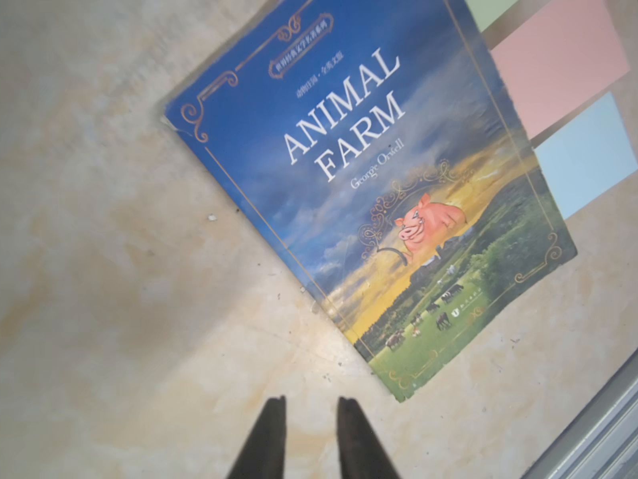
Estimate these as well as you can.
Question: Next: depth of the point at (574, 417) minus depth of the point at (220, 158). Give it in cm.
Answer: 9.9cm

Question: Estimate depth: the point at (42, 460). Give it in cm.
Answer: 13.2cm

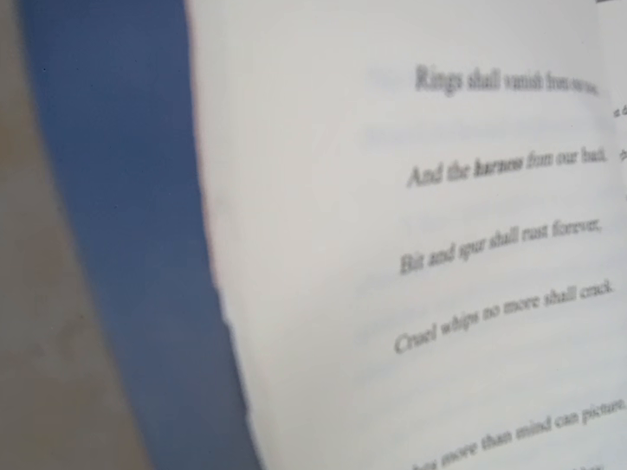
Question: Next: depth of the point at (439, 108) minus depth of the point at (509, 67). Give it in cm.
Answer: -2.3cm

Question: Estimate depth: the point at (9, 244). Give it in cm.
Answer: 12.8cm

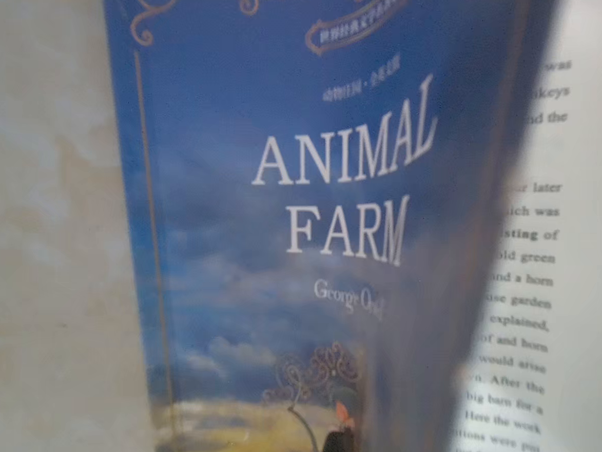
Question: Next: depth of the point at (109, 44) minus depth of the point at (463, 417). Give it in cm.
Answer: -2.3cm

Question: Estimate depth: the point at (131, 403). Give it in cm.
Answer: 11.6cm

